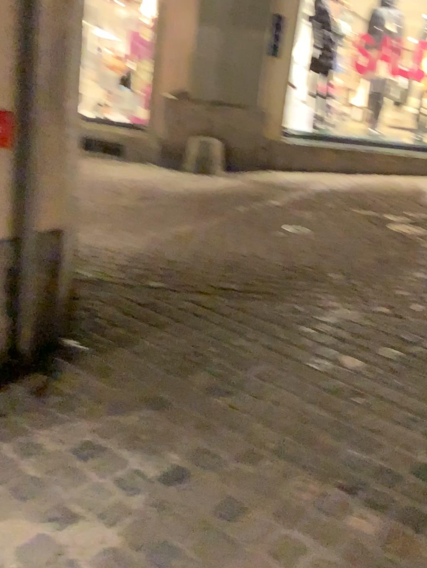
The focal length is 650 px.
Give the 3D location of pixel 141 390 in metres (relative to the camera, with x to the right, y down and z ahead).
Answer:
(-0.24, 0.36, 2.23)

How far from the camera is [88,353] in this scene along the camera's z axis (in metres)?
2.44

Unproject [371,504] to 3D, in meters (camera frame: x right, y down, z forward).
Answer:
(0.42, 0.59, 1.77)

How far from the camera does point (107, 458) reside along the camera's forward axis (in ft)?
6.24

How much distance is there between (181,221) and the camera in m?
4.44

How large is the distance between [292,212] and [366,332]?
2316 millimetres

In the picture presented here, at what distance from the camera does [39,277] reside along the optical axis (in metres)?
2.47

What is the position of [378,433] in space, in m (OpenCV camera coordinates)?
(0.52, 0.47, 2.06)

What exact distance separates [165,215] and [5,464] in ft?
9.67

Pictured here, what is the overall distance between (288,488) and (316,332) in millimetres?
995

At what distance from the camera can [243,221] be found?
4.56 meters

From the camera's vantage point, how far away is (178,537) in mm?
1644

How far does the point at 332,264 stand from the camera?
365 centimetres

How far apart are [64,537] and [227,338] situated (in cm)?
115

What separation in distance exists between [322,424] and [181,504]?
0.57 meters

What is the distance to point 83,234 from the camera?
3955mm

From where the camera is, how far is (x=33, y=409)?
2104mm
